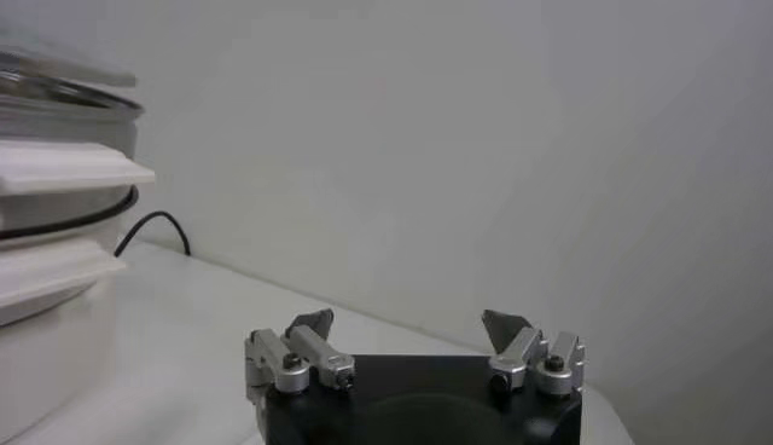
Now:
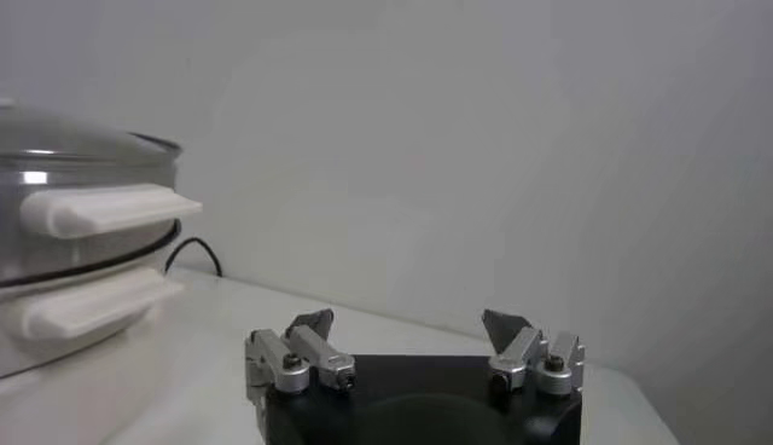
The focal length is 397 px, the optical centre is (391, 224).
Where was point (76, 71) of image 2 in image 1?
[44, 19]
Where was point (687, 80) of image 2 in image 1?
[691, 93]
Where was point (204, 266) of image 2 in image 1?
[171, 243]
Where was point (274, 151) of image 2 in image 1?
[256, 128]
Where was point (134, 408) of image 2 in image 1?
[66, 394]
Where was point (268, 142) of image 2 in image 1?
[250, 117]
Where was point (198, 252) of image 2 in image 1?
[165, 226]
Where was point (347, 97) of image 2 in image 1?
[337, 77]
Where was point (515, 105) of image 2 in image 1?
[512, 102]
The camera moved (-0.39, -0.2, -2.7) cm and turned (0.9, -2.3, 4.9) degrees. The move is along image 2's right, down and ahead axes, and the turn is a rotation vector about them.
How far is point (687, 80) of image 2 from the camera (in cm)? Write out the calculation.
In image 1: (691, 93)
Lens distortion: small
Without the rotation = (691, 93) rotated by (-0.9, 2.3, -4.9) degrees = (702, 69)
Shift in x = 702 - 687 = 15 px
Pixels from centre = 702 - 391 = 311 px
Depth = (focal length * move right - pixels from centre * move ahead) / shift = (397 * (-0.39) - 311 * (-2.7)) / 15 = (-154.83 - (-839.7)) / 15 = 684.87 / 15 = 45.7 cm
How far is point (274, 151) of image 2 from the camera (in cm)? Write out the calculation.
In image 1: (256, 128)
Lens distortion: small
Without the rotation = (256, 128) rotated by (-0.9, 2.3, -4.9) degrees = (267, 147)
Shift in x = 267 - 274 = -7 px, too small to triangulate
Estimated depth: about 58.4 cm
